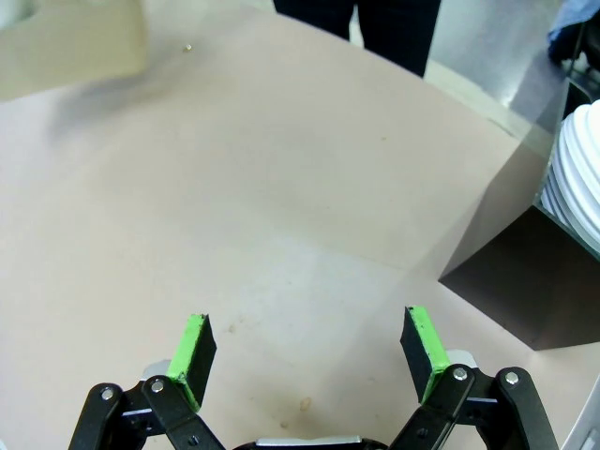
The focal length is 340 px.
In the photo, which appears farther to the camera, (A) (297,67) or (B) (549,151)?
(A) (297,67)

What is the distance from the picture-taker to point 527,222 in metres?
0.130

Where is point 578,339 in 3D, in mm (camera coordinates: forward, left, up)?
(162, -183, -71)

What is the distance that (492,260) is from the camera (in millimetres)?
174

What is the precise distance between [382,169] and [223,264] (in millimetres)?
156

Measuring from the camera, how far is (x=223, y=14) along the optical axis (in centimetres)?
38.3

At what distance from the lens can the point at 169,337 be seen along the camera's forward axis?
0.248 metres

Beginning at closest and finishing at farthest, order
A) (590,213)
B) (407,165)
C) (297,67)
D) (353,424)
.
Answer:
(590,213) < (353,424) < (407,165) < (297,67)

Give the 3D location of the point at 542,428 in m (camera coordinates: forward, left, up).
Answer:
(0.063, -0.064, -0.052)

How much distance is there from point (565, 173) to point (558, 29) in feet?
7.072

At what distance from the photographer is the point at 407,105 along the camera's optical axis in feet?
1.016

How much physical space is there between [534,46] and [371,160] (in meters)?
2.150

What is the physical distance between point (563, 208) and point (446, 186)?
142 mm

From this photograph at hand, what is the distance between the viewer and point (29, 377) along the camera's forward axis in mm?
237

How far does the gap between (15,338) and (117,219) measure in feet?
0.583

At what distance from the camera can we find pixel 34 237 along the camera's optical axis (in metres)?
0.287

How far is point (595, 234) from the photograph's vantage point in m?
0.123

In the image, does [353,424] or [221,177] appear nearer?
[353,424]

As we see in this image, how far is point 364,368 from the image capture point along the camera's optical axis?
232 mm

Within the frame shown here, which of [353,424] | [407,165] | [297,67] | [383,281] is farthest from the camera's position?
[297,67]

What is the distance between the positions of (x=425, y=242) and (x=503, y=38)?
2.052m

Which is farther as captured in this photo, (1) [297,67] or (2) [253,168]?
(1) [297,67]

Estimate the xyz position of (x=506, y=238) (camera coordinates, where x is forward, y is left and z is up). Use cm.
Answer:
(15.0, -10.3, -0.3)
